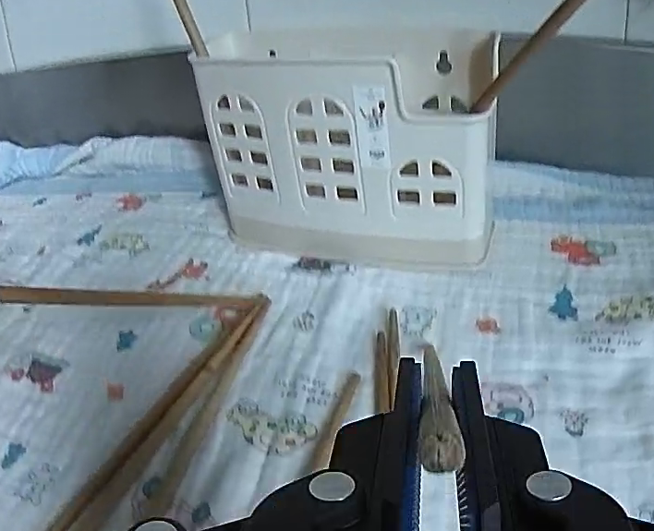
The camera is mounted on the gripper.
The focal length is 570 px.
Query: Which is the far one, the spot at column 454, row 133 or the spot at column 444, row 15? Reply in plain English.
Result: From the camera's viewpoint, the farther of the spot at column 454, row 133 and the spot at column 444, row 15 is the spot at column 444, row 15.
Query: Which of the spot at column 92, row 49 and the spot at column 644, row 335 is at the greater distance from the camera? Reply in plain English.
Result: Checking the spot at column 92, row 49 against the spot at column 644, row 335, the farther from the camera turns out to be the spot at column 92, row 49.
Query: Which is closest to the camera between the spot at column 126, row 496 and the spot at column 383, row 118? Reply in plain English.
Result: Comparing the spot at column 126, row 496 and the spot at column 383, row 118, the smaller distance from the camera belongs to the spot at column 126, row 496.
